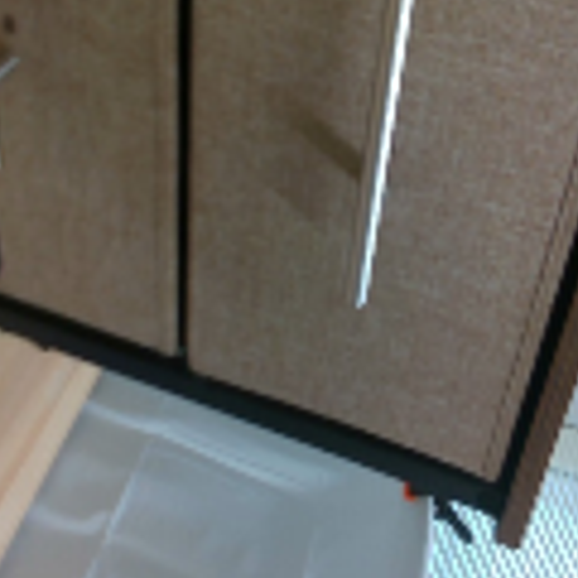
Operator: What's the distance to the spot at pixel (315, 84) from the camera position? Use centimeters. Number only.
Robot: 32.9
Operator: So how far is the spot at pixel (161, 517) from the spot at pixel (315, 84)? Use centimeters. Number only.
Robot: 63.9
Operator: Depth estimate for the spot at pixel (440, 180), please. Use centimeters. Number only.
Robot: 33.1
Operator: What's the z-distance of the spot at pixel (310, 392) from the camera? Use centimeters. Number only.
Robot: 40.5
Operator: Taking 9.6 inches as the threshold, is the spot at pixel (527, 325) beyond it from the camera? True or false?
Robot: true
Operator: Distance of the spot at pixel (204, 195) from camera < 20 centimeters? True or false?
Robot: false
